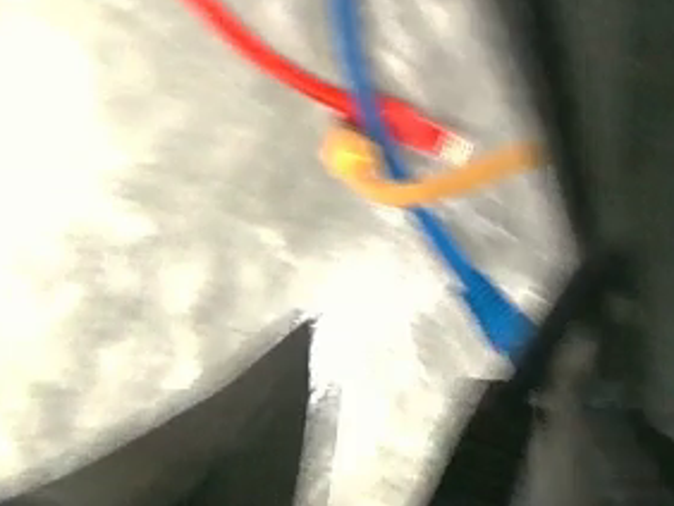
Distance of the surface at (x=620, y=17) from the lens?
around 8.6 cm
Depth reading at the surface at (x=149, y=244)?
around 30.8 cm
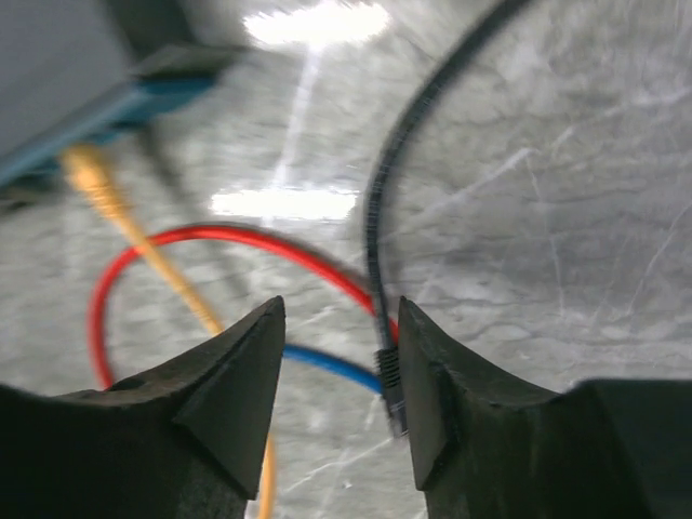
Distance of the surface at (x=674, y=245) from the lens?
around 14.8 cm
Depth reading at the surface at (x=430, y=261)?
around 17.5 cm
